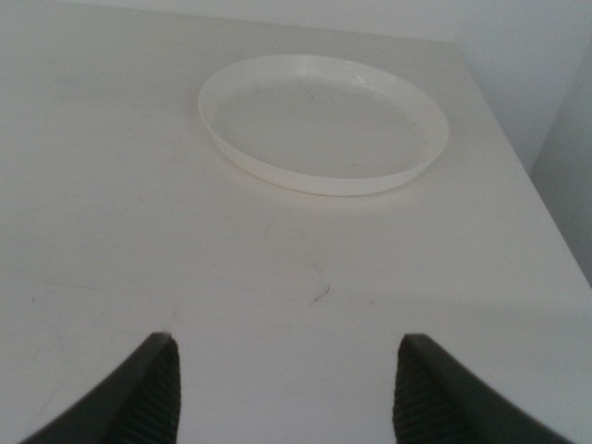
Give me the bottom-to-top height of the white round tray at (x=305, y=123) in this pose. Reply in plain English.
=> I'd say 0.017 meters.
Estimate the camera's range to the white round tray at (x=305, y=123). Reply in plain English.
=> Estimated at 0.439 meters.
